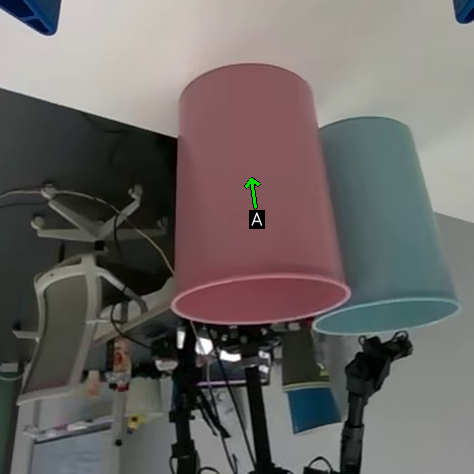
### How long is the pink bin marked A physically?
27 cm

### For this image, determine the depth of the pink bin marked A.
46 cm

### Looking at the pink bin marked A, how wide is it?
14 cm

